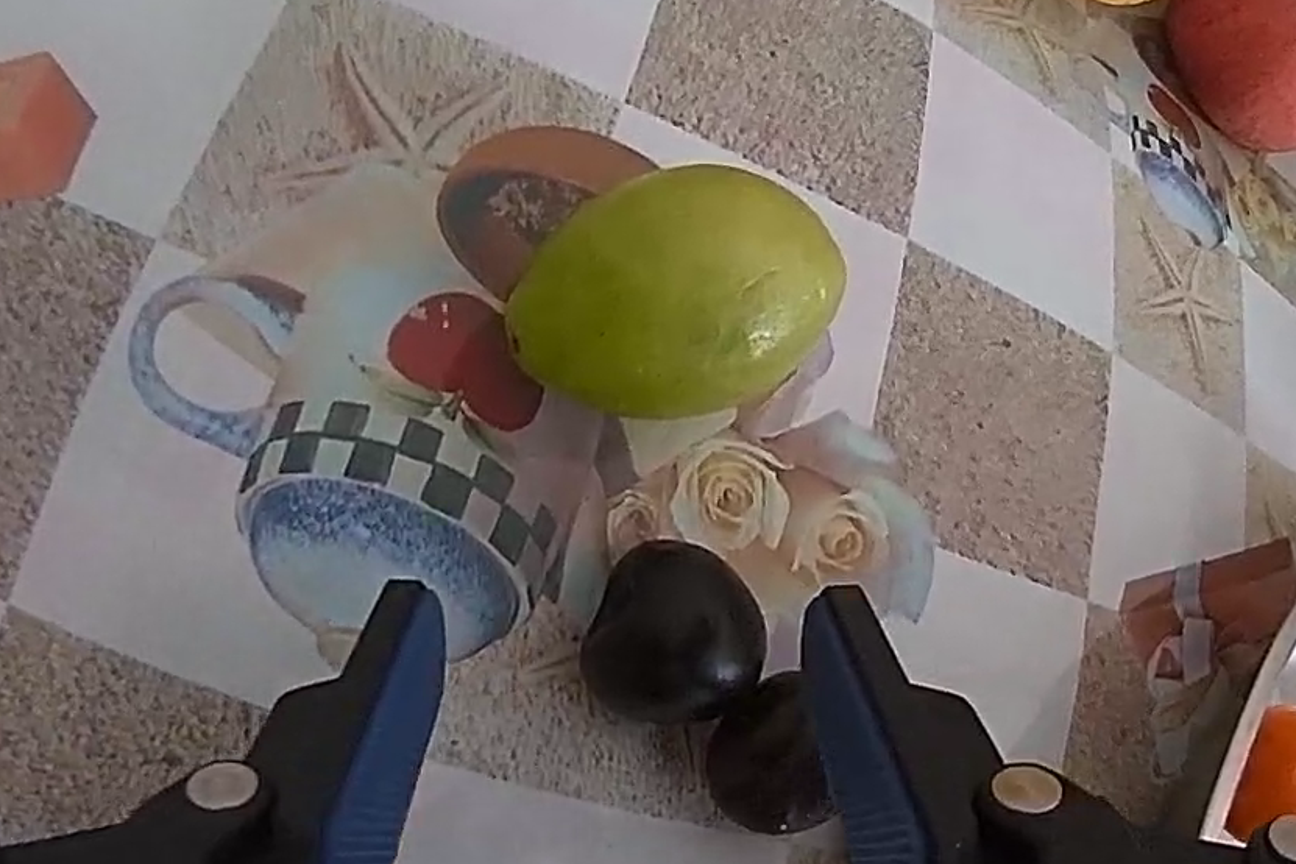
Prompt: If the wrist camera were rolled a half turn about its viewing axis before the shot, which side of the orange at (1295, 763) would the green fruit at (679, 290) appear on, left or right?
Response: right

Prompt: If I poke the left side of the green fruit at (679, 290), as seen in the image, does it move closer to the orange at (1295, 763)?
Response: yes

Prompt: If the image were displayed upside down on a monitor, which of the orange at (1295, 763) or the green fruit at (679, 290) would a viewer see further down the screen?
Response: the green fruit

